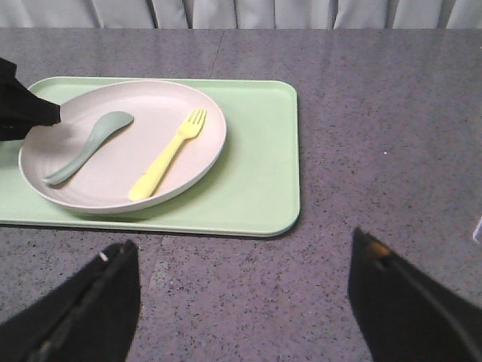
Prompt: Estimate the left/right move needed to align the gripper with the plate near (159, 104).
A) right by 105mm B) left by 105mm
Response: B)

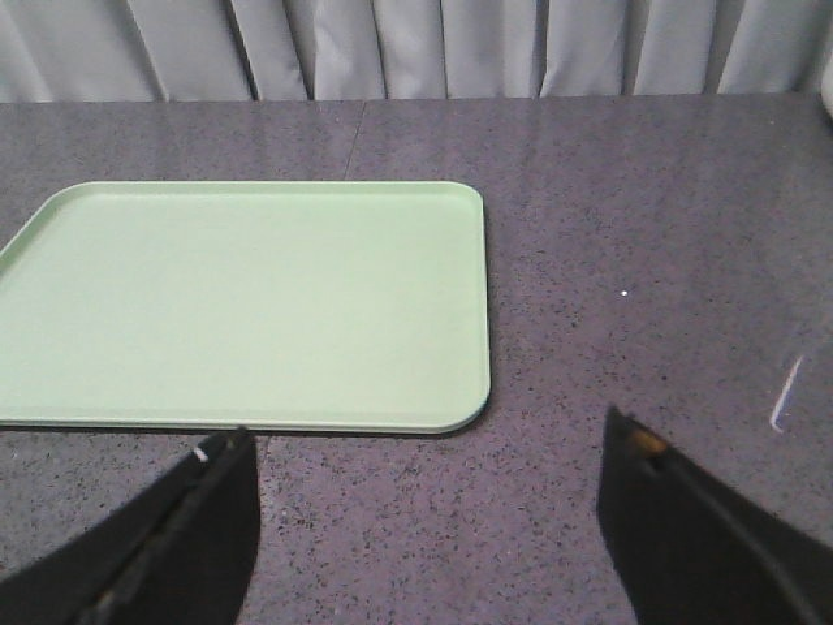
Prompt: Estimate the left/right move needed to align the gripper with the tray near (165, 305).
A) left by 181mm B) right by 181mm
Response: A)

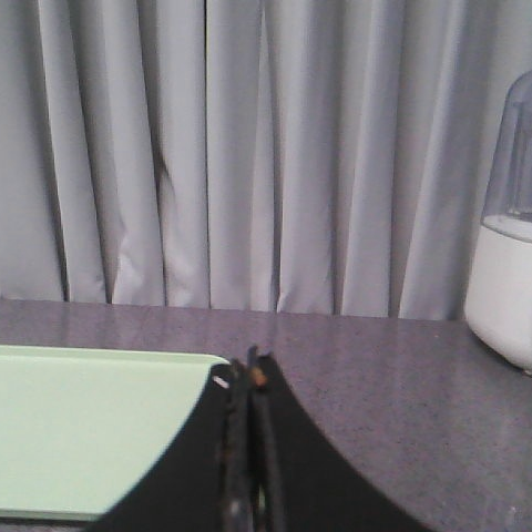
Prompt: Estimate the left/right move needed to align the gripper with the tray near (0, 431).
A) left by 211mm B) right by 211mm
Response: A)

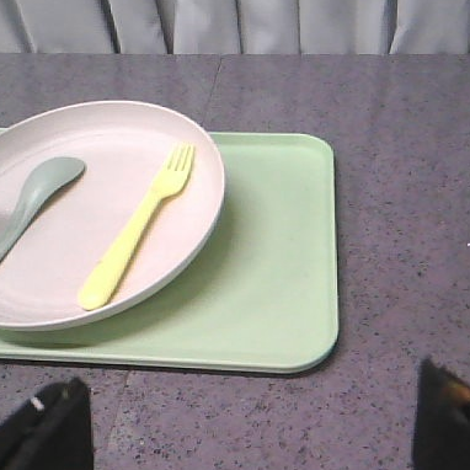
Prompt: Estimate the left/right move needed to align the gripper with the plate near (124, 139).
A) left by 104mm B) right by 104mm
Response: A)

